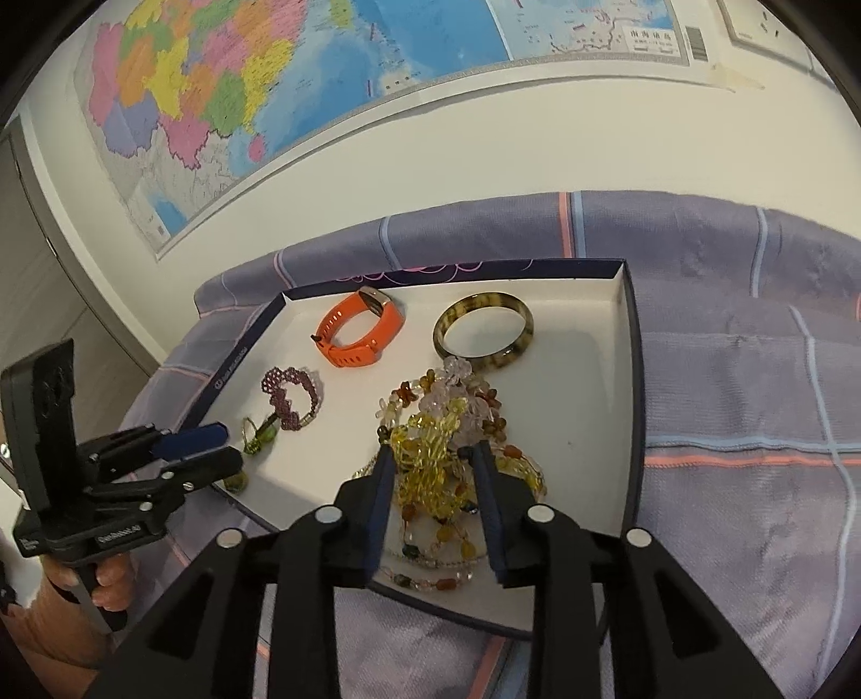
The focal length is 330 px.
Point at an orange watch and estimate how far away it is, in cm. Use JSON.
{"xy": [363, 352], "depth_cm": 20.9}
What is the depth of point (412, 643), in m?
0.101
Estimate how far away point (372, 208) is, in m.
0.297
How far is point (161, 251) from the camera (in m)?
0.502
